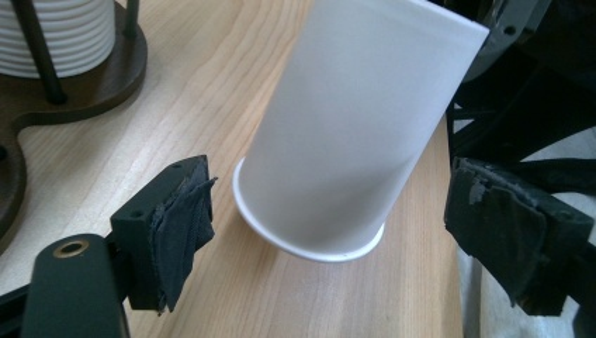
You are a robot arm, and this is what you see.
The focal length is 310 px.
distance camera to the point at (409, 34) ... 87 mm
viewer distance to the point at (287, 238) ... 127 mm
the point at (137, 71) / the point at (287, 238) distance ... 139 mm
